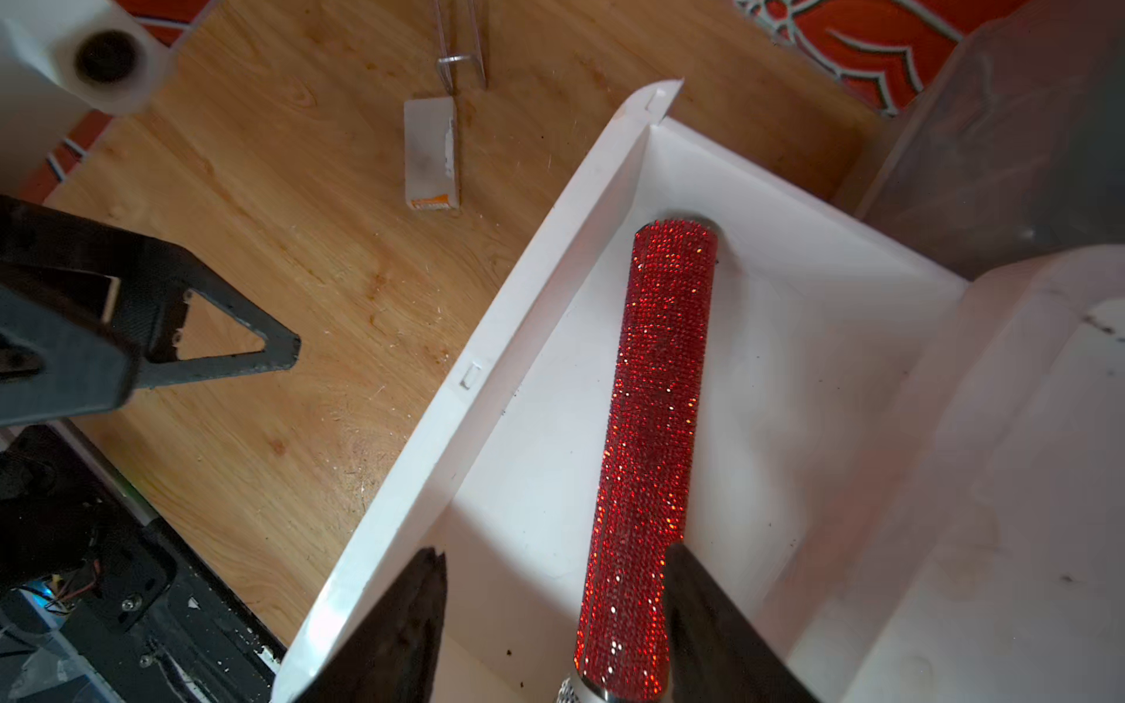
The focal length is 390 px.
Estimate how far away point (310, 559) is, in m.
0.362
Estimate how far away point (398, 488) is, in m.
0.145
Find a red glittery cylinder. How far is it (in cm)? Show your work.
Pixel: (650, 435)
Edges: (603, 454), (691, 465)
Span in the image = √((691 − 603)² + (465 − 454)²) = 89 px
Actual span ≈ 3.6 cm
Depth = focal length × actual span / span in the image = 390 × 3.6 / 89 = 15.8 cm
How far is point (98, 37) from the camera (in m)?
0.132
